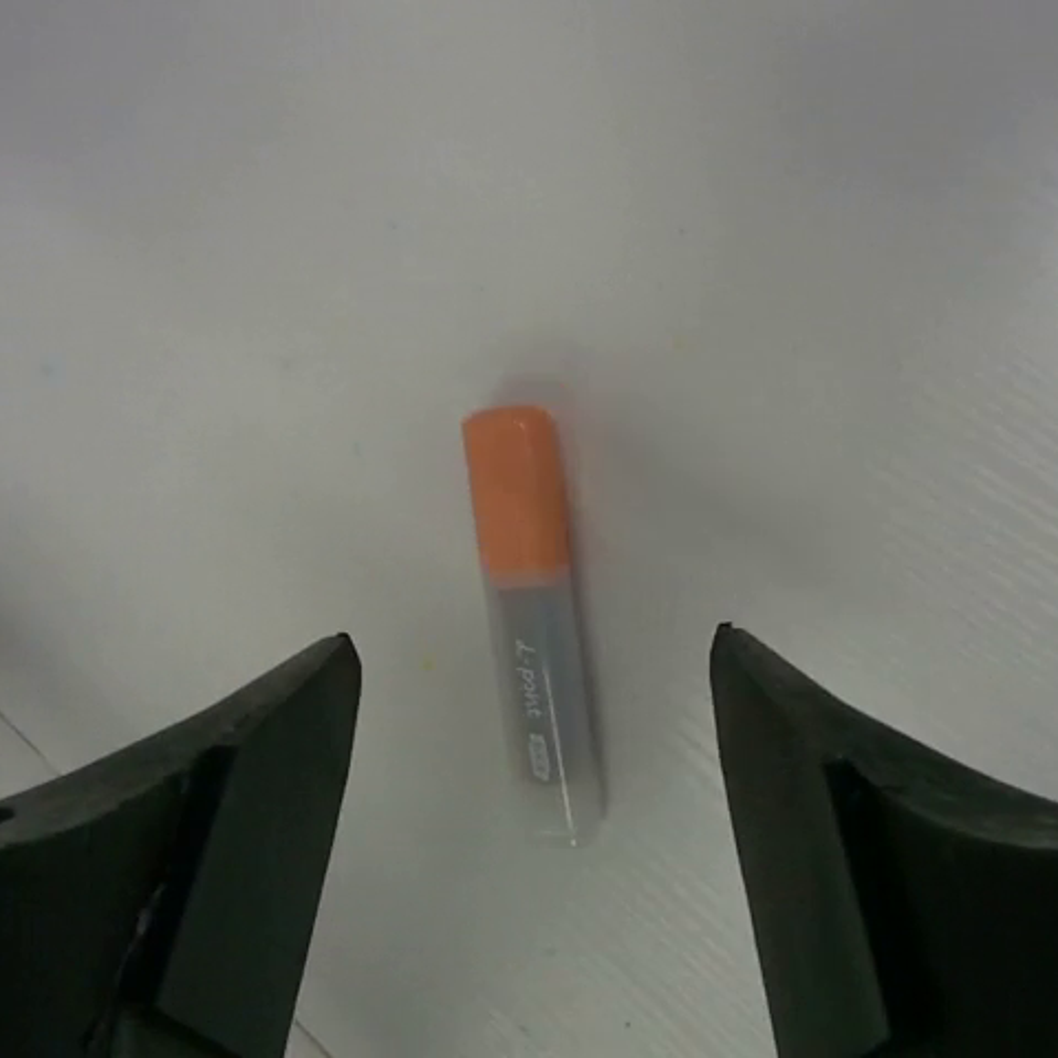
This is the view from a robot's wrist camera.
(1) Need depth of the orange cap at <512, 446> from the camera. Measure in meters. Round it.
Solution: 0.22
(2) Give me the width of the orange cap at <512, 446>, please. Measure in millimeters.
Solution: 23
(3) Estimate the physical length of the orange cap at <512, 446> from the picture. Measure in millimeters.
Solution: 42
